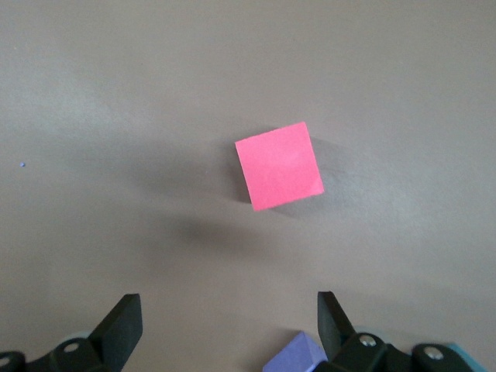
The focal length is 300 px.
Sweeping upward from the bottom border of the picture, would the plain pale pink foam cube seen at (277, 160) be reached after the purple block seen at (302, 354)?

yes

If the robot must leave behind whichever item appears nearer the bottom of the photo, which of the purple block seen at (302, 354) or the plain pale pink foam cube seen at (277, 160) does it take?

the plain pale pink foam cube

